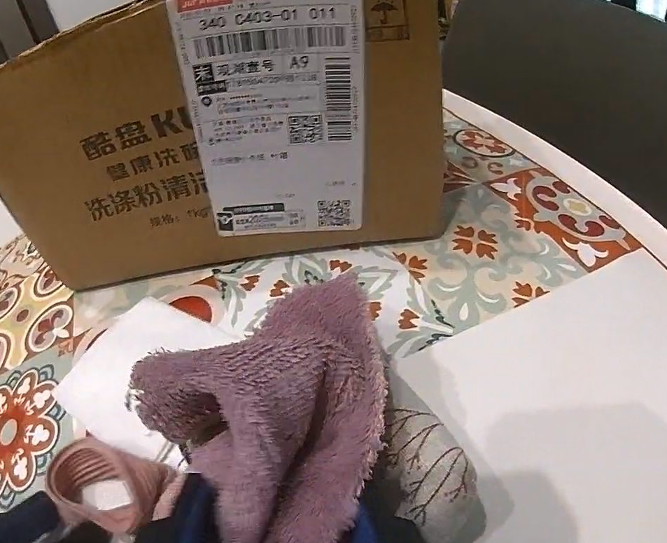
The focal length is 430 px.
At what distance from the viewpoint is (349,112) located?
17.8 cm

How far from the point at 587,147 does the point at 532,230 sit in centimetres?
18.1

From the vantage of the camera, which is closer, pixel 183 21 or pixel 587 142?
pixel 183 21

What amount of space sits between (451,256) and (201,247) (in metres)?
0.13

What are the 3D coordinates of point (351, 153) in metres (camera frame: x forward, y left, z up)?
(0.191, -0.009, 0.054)

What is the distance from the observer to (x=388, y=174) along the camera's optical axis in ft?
0.66

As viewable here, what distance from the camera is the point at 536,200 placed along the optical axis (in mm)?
254

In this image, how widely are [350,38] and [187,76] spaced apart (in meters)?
0.07

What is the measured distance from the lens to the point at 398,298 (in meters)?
0.20

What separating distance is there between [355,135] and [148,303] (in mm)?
137

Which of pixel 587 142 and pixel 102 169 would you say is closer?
pixel 102 169

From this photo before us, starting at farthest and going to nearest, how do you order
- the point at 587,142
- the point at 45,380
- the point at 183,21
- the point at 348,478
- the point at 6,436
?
the point at 587,142 → the point at 45,380 → the point at 6,436 → the point at 183,21 → the point at 348,478

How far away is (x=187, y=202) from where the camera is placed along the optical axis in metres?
0.20

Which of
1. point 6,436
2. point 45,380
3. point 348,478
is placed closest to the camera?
point 348,478

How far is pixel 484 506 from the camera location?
0.13m

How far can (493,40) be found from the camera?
414 mm

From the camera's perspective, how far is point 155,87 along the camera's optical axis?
0.16 meters

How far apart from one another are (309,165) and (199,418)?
0.12 metres

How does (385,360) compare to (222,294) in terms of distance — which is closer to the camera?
(385,360)

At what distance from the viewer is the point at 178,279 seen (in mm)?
232

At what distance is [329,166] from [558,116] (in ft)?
0.96

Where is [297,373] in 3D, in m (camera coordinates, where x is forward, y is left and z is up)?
(0.112, 0.010, -0.027)

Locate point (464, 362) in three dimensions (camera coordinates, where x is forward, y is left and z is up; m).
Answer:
(0.171, -0.055, -0.035)
